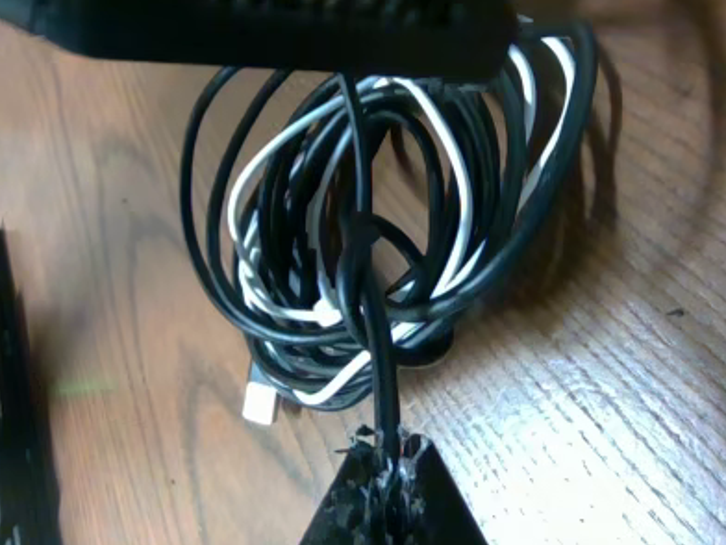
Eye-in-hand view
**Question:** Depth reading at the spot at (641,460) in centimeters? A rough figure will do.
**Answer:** around 13 centimeters

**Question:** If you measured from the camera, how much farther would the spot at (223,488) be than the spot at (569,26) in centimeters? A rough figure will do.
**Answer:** around 9 centimeters

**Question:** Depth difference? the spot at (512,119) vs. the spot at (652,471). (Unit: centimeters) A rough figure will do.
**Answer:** around 3 centimeters

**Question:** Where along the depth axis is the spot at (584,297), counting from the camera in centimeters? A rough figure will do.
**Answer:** around 15 centimeters

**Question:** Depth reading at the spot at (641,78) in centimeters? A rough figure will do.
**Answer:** around 15 centimeters

